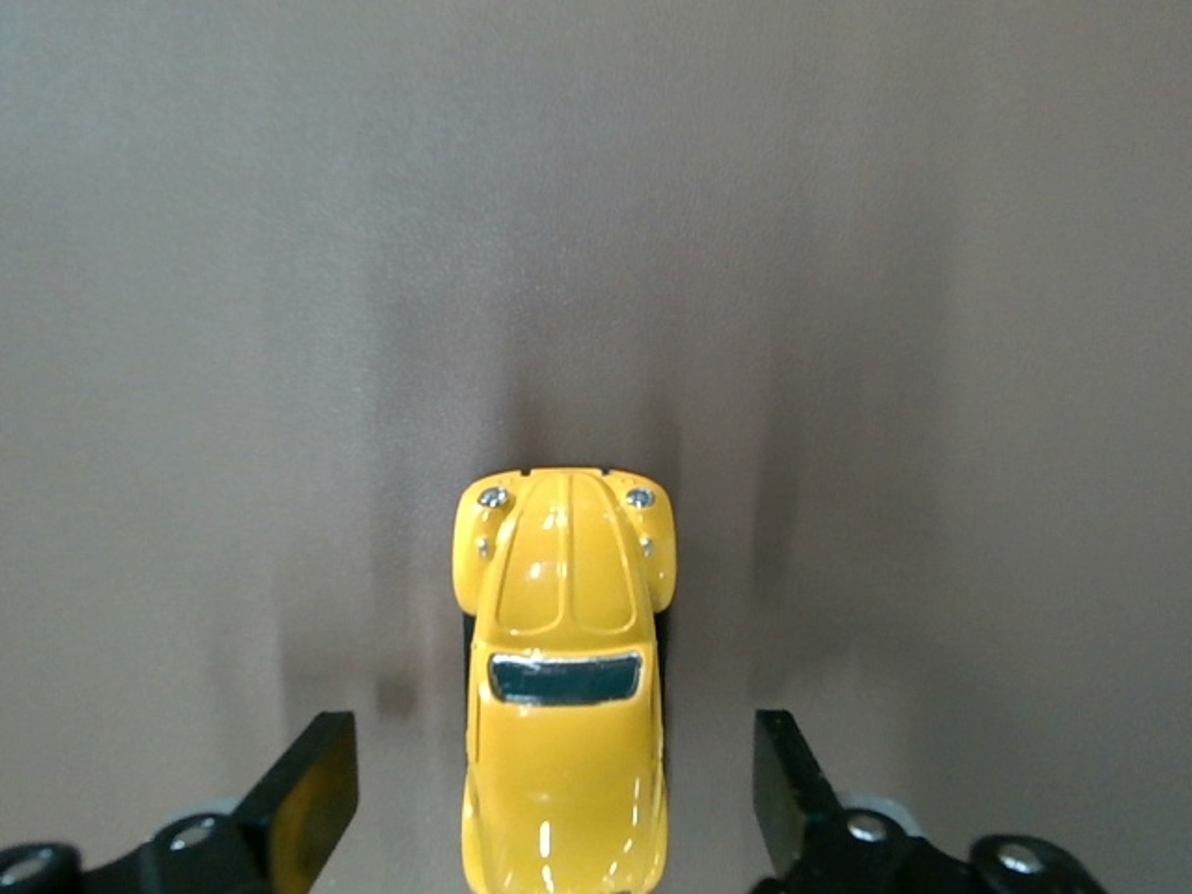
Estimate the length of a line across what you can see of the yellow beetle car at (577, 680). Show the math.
Real span ≈ 3.7 cm
Edge pixels: (468, 680), (660, 680)
Span in the image = 660 - 468 = 192 px
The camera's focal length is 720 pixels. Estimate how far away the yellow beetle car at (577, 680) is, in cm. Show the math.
Depth = focal length · real span / span in the image = 720 · 3.7 / 192 = 13.9 cm
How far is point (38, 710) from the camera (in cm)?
16.3
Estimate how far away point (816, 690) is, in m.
0.174
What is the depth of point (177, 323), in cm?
15.6
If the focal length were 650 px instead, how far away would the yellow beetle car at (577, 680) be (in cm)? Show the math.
Depth = focal length · real span / span in the image = 650 · 3.7 / 192 = 12.5 cm
